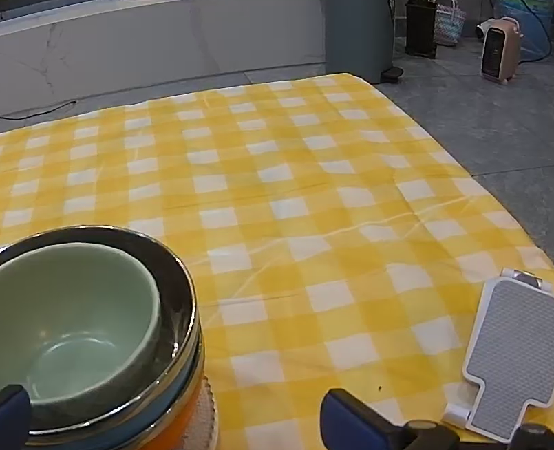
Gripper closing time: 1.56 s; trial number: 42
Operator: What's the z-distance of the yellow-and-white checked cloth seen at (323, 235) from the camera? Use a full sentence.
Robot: The yellow-and-white checked cloth seen at (323, 235) lies at roughly 44 cm from the camera.
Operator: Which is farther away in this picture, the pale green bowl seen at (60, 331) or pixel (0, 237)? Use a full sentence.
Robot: Looking at the pale green bowl seen at (60, 331) and pixel (0, 237), the one further back is pixel (0, 237).
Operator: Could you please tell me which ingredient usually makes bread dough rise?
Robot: Yeast.
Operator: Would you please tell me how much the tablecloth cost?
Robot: The photo can't show its price.
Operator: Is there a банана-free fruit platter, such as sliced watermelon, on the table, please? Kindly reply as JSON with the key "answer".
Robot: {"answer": "no"}
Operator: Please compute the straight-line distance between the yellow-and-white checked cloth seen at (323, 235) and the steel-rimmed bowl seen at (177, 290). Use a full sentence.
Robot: distance from the yellow-and-white checked cloth seen at (323, 235) to the steel-rimmed bowl seen at (177, 290) is roughly 23 cm
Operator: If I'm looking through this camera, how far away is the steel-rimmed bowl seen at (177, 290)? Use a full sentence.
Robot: The distance between the lens and the steel-rimmed bowl seen at (177, 290) is 23 cm.
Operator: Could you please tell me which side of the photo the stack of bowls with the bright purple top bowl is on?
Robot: The left, but the top bowl is pale green.
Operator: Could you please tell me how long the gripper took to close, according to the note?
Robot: The gripper took 1.56 s to close.
